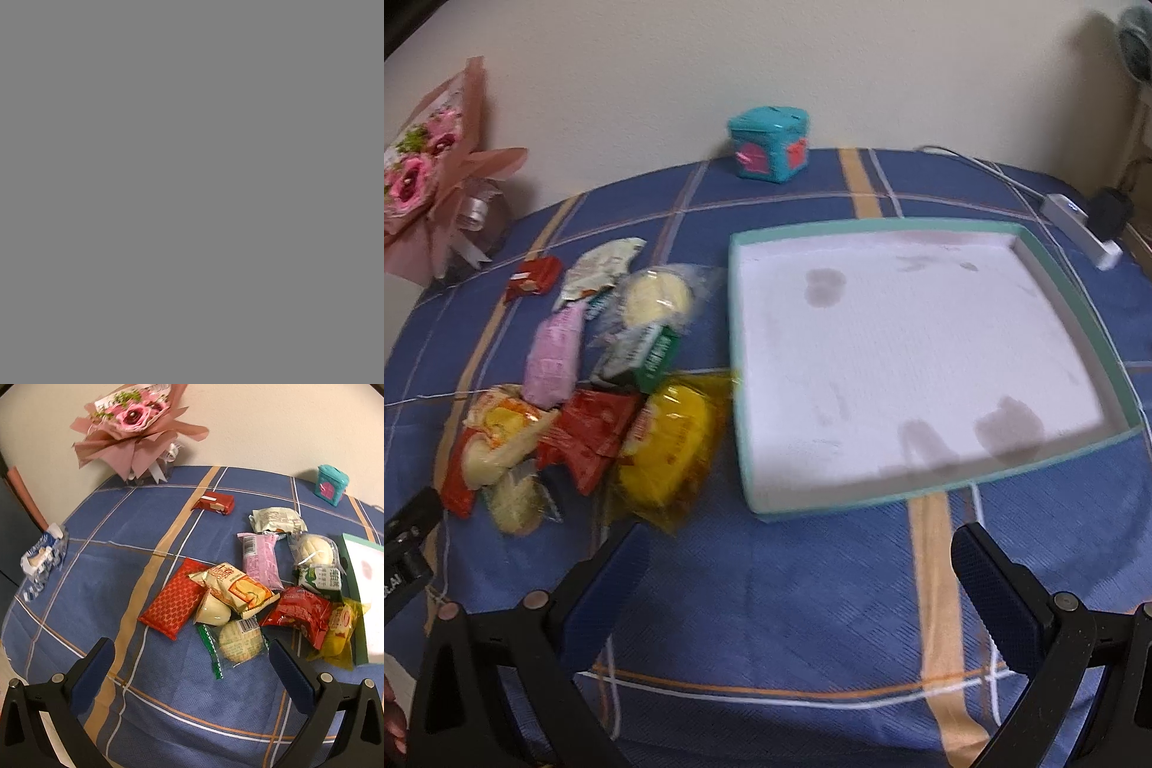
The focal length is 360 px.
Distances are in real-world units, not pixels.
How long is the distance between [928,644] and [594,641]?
0.578 ft

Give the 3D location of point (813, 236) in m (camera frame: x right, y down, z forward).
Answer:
(0.038, -0.131, 0.300)

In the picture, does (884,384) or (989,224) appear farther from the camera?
(989,224)

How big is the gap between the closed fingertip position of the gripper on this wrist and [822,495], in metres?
0.083

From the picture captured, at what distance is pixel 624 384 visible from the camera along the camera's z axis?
0.220 metres

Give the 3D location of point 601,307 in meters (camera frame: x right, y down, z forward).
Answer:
(-0.157, -0.074, 0.312)

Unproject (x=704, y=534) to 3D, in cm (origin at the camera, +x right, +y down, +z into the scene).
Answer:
(-3.9, 8.8, 19.9)

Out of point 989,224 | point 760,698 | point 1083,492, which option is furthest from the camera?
point 989,224

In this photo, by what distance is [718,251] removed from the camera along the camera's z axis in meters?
0.332

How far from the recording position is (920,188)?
366 millimetres

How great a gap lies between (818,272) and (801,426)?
142 mm

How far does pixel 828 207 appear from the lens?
351 mm

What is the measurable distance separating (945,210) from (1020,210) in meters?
0.124

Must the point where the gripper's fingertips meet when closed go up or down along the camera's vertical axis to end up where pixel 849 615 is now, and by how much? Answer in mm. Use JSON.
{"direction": "down", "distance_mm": 77}

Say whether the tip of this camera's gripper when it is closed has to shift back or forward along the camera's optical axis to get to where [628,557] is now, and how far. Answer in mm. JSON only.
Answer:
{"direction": "back", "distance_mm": 38}

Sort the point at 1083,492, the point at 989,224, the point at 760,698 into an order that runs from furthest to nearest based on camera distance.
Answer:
1. the point at 989,224
2. the point at 1083,492
3. the point at 760,698

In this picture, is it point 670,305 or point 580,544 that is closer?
point 580,544

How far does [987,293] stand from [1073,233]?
0.724 ft

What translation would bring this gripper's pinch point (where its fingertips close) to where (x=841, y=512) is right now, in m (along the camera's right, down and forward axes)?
(0.031, 0.026, 0.072)

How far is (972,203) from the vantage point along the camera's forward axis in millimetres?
346

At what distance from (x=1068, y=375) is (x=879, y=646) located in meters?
0.248

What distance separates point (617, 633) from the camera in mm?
170

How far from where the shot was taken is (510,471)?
219 mm

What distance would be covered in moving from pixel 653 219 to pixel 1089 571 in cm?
52.8

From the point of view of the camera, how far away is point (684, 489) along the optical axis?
0.198 meters

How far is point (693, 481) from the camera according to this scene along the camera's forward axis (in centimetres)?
20.2

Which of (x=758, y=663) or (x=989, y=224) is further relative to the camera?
(x=989, y=224)
